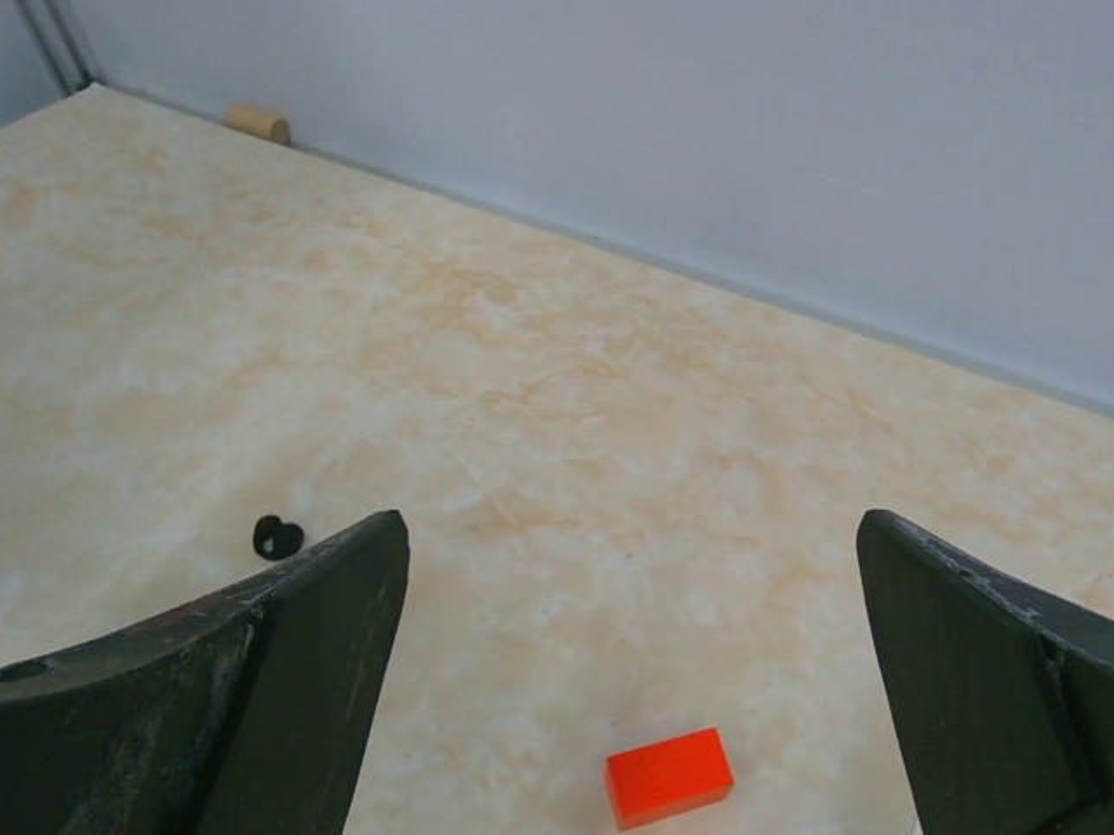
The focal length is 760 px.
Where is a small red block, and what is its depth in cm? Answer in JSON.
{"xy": [671, 774], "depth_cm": 31.5}
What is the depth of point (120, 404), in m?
0.444
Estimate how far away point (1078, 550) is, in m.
0.444
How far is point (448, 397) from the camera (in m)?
0.474
